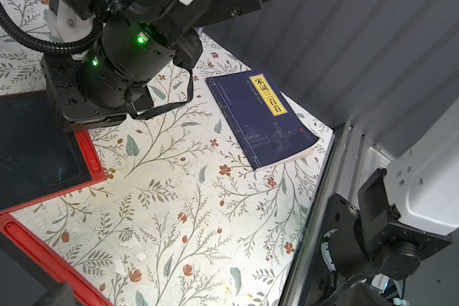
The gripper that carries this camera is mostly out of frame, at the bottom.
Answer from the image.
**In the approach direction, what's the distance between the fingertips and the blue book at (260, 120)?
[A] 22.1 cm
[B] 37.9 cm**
B

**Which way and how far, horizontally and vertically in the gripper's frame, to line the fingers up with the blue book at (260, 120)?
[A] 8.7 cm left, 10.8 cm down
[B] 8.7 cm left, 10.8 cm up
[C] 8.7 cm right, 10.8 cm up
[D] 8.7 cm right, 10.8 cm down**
D

